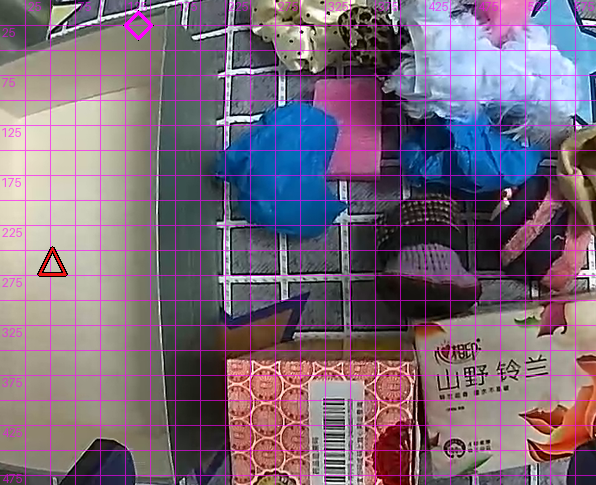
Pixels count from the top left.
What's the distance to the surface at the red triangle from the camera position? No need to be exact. 391 mm
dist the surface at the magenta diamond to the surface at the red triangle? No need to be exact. 202 mm
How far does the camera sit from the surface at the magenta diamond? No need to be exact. 300 mm
